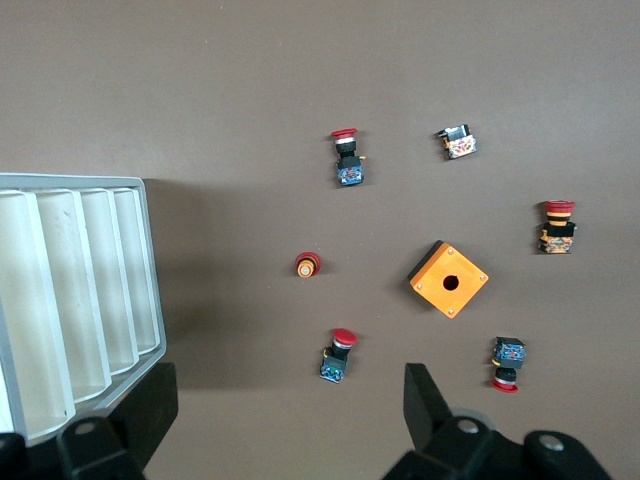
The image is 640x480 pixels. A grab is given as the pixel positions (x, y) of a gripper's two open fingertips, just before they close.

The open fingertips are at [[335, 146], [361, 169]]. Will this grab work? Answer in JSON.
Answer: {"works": false, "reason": "finger_hits_object"}

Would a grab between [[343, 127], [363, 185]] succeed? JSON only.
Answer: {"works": true}

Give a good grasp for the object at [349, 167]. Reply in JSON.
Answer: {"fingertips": [[331, 161], [366, 155]]}

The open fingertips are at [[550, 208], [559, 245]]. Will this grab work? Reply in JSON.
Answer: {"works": false, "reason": "too_narrow"}

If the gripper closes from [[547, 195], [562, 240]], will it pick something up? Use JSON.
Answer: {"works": false, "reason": "finger_hits_object"}

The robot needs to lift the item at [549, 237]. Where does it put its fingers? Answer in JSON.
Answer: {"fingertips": [[545, 256], [559, 196]]}

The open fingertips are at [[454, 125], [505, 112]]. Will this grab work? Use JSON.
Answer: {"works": false, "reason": "finger_hits_object"}

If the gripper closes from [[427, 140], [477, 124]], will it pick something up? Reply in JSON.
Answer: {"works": true}

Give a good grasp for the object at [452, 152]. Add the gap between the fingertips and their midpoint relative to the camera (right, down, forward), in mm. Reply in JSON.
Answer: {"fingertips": [[436, 148], [475, 135]], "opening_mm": 57, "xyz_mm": [190, -147, 551]}

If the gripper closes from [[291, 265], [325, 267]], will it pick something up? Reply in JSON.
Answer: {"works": true}

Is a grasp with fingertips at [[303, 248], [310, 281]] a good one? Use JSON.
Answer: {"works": true}

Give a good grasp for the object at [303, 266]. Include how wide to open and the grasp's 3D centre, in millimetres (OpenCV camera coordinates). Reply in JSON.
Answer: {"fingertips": [[307, 279], [308, 250]], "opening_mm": 44, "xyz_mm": [-23, 30, 582]}

